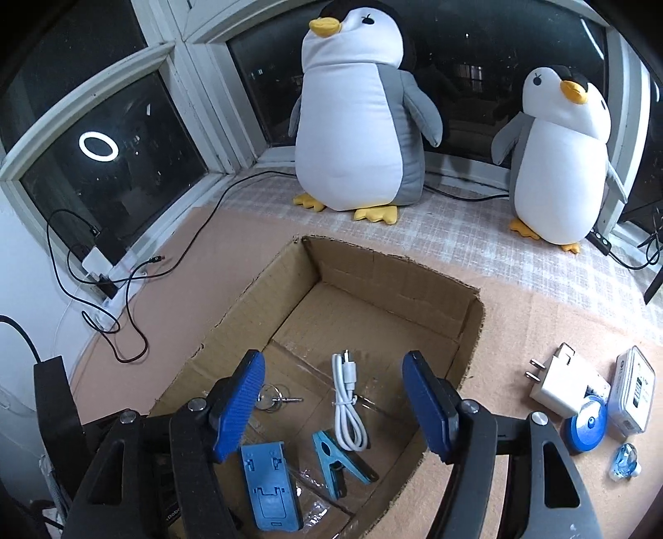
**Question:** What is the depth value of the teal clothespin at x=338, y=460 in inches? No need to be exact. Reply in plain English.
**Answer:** Maybe 6 inches.

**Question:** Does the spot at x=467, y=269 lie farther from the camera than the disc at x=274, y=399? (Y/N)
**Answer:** Y

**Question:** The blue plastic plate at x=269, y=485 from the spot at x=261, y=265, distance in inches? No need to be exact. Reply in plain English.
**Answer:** approx 10 inches

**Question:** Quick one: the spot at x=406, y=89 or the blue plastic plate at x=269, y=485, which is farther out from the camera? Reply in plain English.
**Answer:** That's the spot at x=406, y=89.

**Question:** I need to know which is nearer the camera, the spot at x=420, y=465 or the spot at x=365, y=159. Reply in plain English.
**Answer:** It looks like the spot at x=420, y=465 is nearer.

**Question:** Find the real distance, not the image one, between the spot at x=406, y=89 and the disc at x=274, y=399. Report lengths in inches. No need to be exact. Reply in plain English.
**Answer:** Roughly 13 inches in a straight line.

